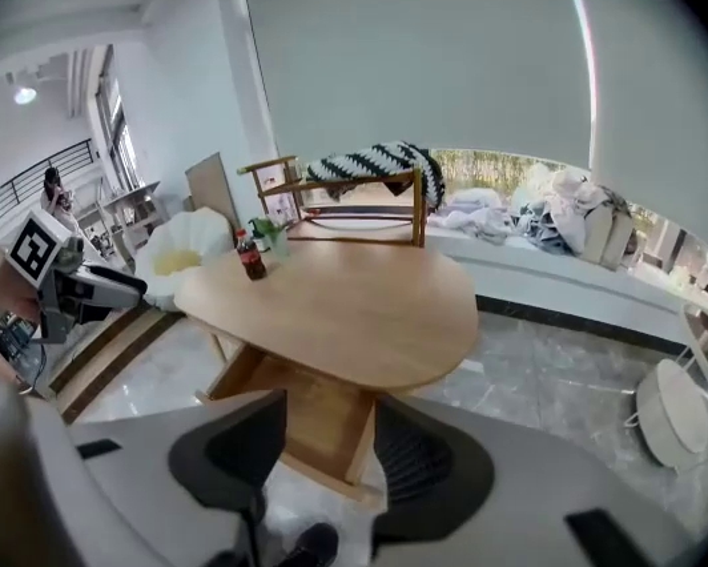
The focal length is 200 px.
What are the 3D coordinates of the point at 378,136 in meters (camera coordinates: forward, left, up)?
(0.922, -0.137, 0.753)

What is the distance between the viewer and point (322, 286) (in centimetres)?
52.7

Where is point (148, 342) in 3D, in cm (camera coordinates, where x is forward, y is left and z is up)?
(97.0, 143.7, -39.8)

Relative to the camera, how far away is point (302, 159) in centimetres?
114.8

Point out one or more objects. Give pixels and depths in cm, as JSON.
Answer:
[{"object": "drawer", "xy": [316, 446], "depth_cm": 30.1}]

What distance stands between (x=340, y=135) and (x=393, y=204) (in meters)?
0.493

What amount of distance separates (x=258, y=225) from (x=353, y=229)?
417 mm

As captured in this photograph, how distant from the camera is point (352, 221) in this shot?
1.011 metres

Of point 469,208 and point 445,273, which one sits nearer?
point 445,273

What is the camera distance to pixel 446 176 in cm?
111.6

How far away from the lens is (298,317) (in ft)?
1.433

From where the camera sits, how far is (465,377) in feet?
2.366

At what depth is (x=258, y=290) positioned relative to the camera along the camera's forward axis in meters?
0.545

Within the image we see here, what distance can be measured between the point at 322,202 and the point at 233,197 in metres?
0.675

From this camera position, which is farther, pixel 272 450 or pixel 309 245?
pixel 309 245

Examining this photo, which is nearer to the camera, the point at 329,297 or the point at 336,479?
the point at 336,479

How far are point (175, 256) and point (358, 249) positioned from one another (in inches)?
61.30

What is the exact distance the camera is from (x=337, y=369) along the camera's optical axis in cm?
31.9
